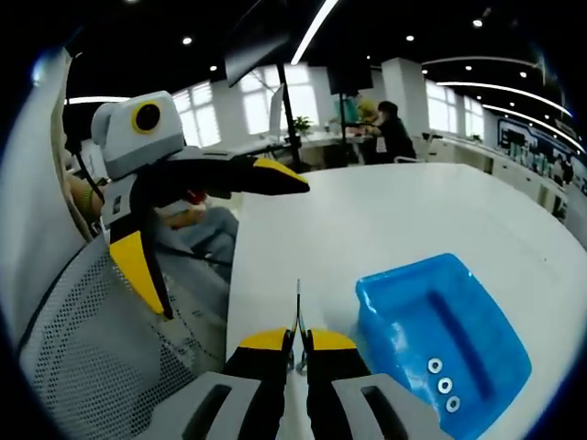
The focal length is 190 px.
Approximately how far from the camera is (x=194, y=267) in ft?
0.694

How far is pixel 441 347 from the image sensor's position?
123 millimetres

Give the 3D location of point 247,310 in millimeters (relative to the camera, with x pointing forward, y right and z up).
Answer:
(208, -57, -86)

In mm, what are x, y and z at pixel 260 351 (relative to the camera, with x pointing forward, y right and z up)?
(73, -15, -50)

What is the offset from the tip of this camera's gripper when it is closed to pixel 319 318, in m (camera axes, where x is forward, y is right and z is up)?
(0.064, 0.020, -0.025)

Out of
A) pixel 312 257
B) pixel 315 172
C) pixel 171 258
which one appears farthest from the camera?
pixel 315 172

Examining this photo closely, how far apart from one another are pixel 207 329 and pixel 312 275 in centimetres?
14.6

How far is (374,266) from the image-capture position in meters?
0.241

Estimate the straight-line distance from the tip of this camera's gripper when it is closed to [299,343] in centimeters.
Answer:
5.9

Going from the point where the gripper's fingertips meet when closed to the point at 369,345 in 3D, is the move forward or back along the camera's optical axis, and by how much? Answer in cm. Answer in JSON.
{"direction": "forward", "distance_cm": 2.4}

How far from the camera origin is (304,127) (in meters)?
2.718

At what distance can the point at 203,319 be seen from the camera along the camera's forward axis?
18.7 centimetres

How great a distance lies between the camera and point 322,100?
3.435 m

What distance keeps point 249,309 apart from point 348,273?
13.1 cm

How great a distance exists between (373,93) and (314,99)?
4.733 feet

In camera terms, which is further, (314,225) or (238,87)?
(238,87)

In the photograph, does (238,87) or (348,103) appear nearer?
(348,103)

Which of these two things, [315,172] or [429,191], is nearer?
[429,191]

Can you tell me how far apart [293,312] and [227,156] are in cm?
16.9

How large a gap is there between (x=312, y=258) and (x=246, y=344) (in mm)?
200

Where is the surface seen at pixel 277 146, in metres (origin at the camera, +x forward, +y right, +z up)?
(0.692, -0.073, 0.348)

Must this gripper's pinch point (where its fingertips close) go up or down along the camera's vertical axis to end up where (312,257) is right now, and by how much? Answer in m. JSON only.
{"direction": "up", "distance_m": 0.031}

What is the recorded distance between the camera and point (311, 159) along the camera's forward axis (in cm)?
265.3

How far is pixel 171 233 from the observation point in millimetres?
193

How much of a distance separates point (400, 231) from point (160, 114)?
0.360 metres

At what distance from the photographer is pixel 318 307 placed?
20.1 centimetres

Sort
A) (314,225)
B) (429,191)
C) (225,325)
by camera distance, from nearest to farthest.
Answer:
(225,325) < (314,225) < (429,191)
